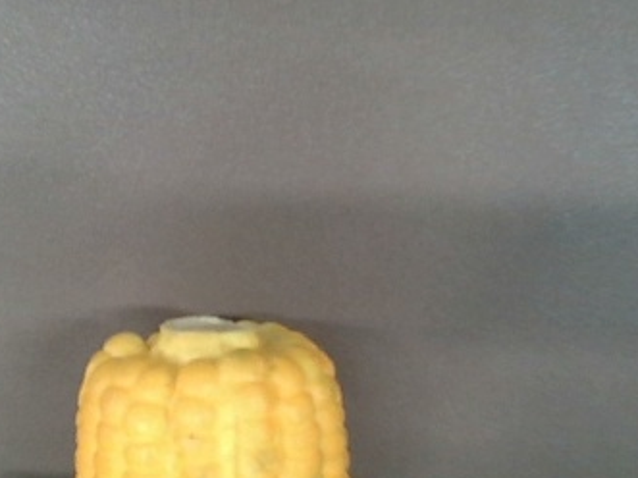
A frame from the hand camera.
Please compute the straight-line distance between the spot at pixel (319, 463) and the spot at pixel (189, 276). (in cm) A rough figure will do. About 5 centimetres
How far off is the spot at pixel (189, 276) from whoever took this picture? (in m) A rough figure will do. About 0.16 metres
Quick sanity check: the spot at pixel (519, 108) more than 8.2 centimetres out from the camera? Yep
